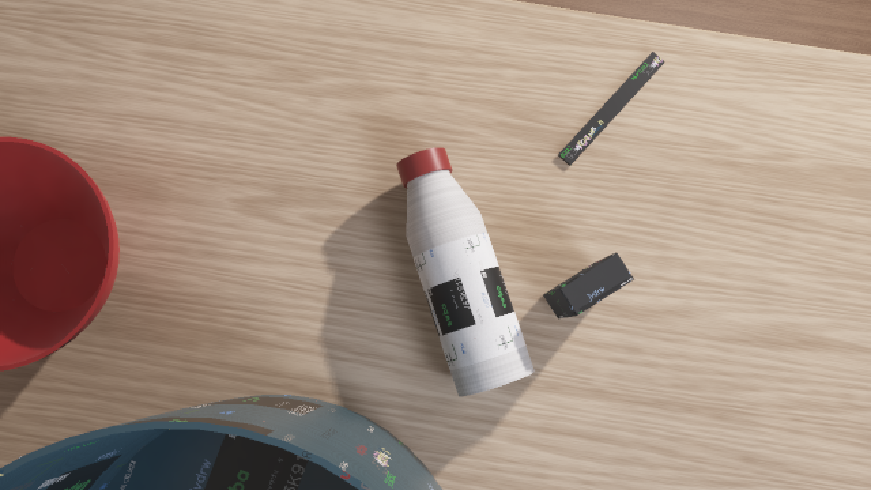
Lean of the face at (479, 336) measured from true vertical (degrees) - 85°
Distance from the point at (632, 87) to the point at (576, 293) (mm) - 148 millimeters
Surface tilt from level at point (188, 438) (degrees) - 0°
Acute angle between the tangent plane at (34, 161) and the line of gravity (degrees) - 21°
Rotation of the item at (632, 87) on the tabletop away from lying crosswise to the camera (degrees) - 47°
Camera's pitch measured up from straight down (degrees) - 8°
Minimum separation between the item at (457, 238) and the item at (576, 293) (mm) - 22 millimeters
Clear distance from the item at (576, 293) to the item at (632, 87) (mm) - 61 millimeters
